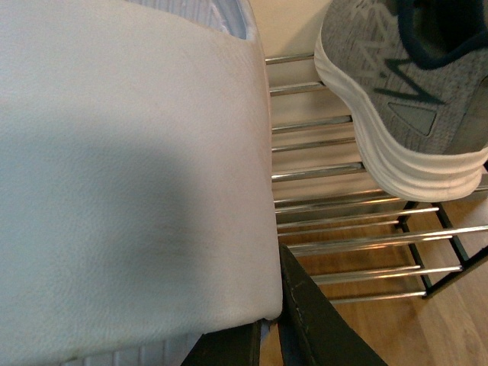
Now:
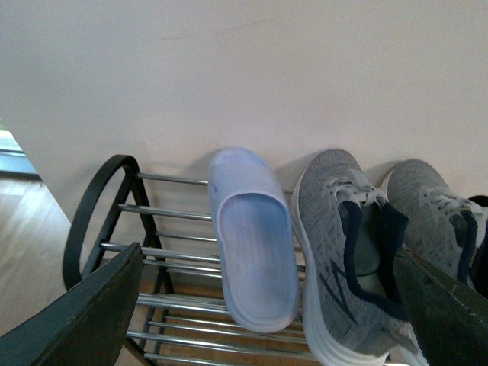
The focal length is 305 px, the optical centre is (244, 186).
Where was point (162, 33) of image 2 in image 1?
out of view
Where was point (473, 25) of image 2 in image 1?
out of view
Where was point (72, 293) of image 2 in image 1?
on the gripper
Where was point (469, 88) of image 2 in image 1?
out of view
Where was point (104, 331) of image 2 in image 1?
on the gripper
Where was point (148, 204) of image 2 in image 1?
hidden
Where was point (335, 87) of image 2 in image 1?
out of view
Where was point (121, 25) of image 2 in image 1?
out of view
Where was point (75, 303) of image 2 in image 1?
on the gripper
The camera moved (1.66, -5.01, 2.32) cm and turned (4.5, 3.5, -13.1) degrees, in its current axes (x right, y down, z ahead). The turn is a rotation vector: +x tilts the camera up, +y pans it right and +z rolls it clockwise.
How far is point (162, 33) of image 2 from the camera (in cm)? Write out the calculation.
In image 1: out of view, so can't triangulate
Depth ≈ 31.9 cm
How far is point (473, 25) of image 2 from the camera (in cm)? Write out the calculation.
In image 1: out of view, so can't triangulate
Depth ≈ 29.7 cm
